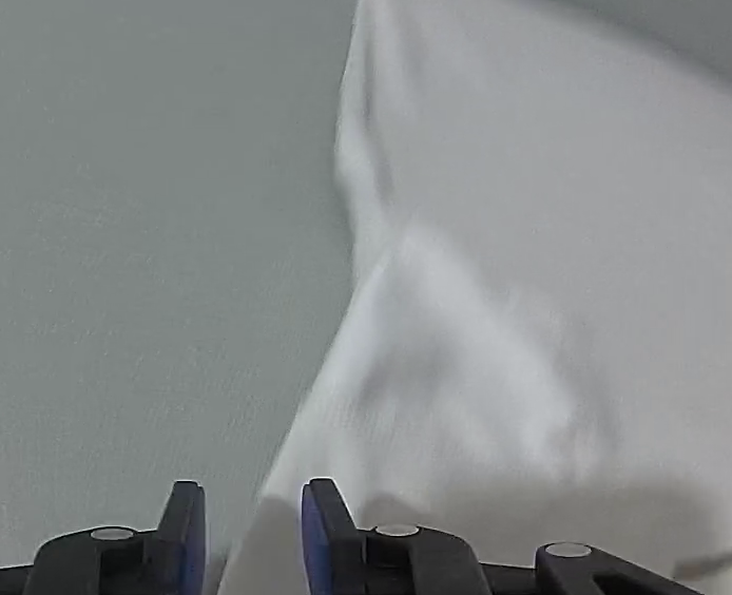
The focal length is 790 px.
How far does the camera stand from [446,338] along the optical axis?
0.294 m

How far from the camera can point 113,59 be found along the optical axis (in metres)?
0.352

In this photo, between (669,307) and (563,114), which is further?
(563,114)

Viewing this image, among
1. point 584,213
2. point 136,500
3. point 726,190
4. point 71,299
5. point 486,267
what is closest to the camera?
point 136,500

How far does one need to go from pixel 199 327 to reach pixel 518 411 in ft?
0.392

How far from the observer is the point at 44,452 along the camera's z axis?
22.0 centimetres

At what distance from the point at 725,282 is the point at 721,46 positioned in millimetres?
267

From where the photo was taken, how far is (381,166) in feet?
1.163

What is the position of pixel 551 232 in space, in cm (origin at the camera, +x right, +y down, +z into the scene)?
(8.8, -3.0, 36.3)

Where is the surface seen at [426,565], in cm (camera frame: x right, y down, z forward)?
(0.8, 3.4, 9.4)

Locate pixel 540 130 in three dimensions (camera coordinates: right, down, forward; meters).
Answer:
(0.098, -0.092, 0.420)

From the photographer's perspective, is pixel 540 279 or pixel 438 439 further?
pixel 540 279

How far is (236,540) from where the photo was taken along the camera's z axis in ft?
0.694

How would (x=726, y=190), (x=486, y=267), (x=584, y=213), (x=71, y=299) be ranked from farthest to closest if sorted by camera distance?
(x=726, y=190)
(x=584, y=213)
(x=486, y=267)
(x=71, y=299)

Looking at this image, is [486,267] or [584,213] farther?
[584,213]

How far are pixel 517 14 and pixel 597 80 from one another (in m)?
0.074

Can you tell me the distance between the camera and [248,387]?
25.8 centimetres

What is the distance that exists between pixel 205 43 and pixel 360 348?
19.7 centimetres

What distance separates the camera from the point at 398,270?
0.309 meters

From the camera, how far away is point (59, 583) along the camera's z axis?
0.265ft

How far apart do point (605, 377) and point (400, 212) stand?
0.112 m

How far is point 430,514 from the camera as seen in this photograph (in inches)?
9.53

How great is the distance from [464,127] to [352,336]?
0.167 metres
